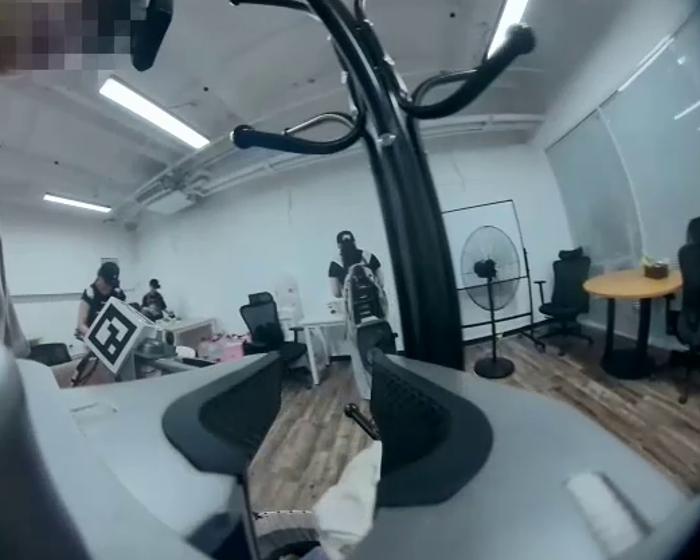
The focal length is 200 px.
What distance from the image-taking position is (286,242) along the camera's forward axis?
8.786 ft

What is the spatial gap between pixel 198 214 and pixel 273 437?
137.10 inches

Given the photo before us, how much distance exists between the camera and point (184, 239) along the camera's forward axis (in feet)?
9.573

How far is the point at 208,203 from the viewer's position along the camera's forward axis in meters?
2.805

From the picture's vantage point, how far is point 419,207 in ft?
0.464

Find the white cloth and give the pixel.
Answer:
(350, 502)

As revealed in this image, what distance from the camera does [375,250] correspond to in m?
2.525

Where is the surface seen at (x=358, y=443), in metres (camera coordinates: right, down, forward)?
(0.080, 1.163, 1.261)

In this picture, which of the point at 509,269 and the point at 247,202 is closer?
the point at 509,269

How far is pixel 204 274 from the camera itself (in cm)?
288.9

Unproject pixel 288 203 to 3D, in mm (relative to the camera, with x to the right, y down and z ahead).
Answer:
(-867, -1077, 2644)

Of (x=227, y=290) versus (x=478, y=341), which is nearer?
(x=478, y=341)

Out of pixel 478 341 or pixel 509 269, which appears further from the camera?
pixel 478 341

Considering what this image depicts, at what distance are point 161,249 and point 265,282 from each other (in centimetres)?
259.0

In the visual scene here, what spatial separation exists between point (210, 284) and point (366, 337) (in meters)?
2.731

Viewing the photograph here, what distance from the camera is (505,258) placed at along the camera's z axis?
1.703 metres

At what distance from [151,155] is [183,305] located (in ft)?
8.448

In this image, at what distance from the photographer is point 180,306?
3022 mm
